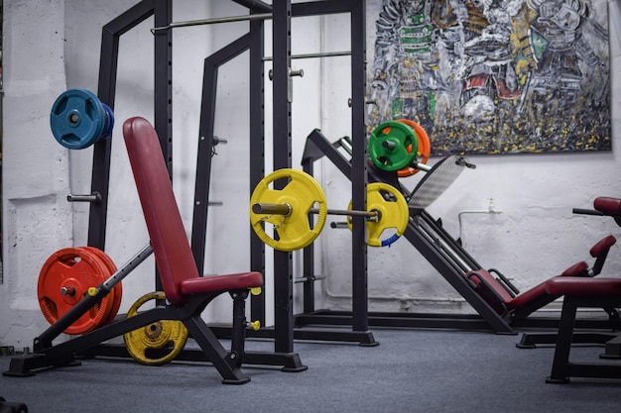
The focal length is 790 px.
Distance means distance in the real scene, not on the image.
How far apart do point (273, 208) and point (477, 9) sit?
3.36 meters

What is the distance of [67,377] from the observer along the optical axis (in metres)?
3.47

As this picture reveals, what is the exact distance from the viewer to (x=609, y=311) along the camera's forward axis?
4766 millimetres

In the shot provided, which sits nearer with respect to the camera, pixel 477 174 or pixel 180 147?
pixel 180 147

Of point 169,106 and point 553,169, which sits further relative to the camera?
point 553,169

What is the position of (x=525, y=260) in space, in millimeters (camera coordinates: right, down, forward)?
(1609, 409, 5887)

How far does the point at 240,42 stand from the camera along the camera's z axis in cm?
476

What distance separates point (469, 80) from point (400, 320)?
77.0 inches

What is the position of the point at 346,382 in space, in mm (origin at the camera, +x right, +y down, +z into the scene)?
(152, 742, 3299)

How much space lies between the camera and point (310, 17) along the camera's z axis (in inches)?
251

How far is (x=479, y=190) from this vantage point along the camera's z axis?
6020mm

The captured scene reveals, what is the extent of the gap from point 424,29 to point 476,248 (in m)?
1.77

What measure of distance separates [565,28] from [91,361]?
410cm

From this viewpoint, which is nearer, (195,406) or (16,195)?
(195,406)

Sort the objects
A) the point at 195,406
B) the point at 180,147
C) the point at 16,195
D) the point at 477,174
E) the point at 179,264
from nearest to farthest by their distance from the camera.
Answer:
the point at 195,406, the point at 179,264, the point at 16,195, the point at 180,147, the point at 477,174

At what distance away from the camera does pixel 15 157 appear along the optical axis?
4246mm

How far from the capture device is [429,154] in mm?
5590

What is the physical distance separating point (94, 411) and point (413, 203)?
284 centimetres

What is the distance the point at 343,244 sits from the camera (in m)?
6.39

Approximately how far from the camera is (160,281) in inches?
157

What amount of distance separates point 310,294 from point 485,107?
6.37ft

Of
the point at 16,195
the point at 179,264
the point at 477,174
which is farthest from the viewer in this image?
the point at 477,174

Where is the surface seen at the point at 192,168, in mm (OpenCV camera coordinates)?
(-772, -247, 5156)
